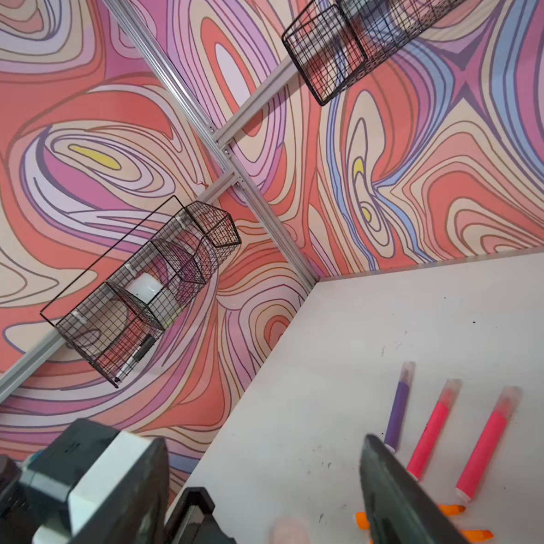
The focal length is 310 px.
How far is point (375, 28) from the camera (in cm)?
45.3
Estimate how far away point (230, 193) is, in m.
0.842
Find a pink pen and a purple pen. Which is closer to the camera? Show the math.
Pink pen: at (472, 475), depth ≈ 32.6 cm
Purple pen: at (395, 423), depth ≈ 42.3 cm
Comparison: 32.6 < 42.3
Closer: pink pen
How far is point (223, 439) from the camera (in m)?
0.651
